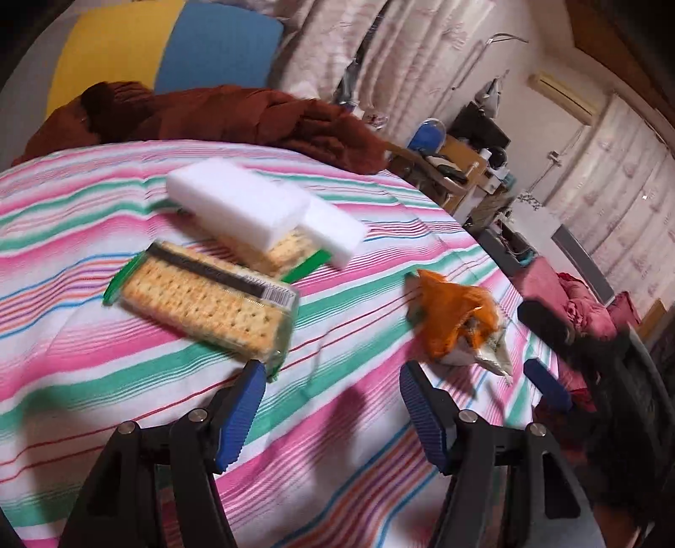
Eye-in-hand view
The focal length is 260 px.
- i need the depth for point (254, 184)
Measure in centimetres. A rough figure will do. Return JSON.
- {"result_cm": 17}
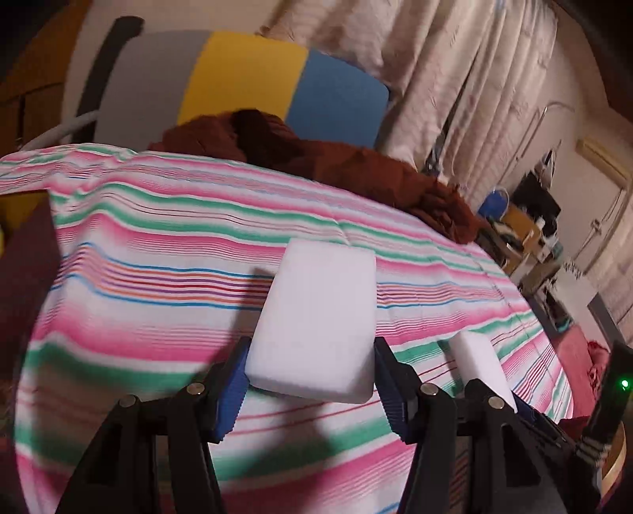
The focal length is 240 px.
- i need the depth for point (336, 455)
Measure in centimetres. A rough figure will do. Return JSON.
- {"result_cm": 10}
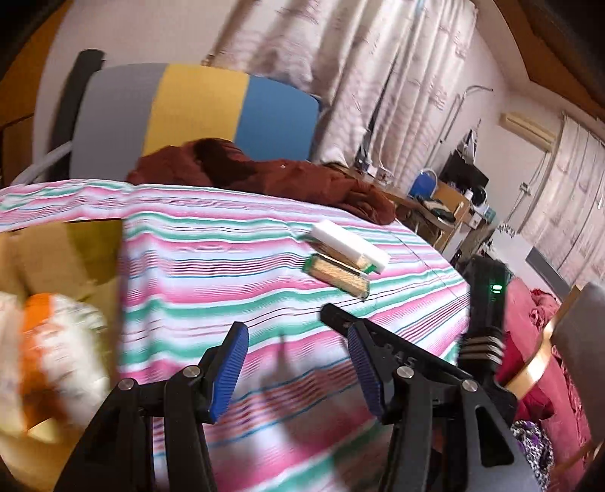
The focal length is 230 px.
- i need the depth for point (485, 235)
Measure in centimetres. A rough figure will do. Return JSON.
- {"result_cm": 209}
